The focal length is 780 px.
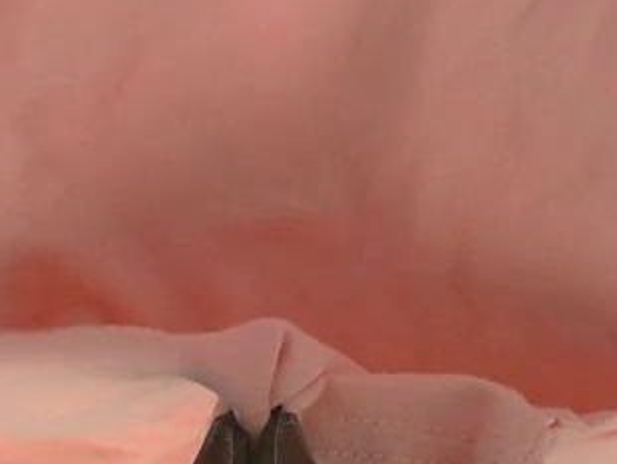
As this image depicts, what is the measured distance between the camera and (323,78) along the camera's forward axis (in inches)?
9.94

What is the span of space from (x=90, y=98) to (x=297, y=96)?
66 mm

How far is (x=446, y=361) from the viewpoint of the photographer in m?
0.275

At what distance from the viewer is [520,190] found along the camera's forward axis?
0.868ft

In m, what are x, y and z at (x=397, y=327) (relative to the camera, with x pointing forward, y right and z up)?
(0.273, 0.031, -0.034)

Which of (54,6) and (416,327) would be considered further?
(416,327)

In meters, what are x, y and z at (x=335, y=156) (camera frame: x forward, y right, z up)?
(0.259, 0.008, 0.024)

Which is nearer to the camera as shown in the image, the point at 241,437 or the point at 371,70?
the point at 241,437

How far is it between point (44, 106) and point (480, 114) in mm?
139

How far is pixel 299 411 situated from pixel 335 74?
133 mm

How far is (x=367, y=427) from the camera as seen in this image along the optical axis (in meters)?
0.157

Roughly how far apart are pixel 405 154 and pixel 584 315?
0.283 feet

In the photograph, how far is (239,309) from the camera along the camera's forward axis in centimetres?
26.5

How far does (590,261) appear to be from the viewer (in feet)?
0.892

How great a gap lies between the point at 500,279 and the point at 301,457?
0.176 meters

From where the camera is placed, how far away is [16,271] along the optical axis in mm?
258

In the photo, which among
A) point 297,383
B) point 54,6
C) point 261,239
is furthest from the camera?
point 261,239

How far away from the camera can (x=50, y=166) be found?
255 millimetres

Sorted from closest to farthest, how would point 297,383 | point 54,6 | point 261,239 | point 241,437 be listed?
point 241,437
point 297,383
point 54,6
point 261,239

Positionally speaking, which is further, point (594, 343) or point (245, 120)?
point (594, 343)

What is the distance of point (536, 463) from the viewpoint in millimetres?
164

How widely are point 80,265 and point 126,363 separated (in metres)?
0.106

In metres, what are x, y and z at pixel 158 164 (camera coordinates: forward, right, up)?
(0.257, -0.049, 0.022)
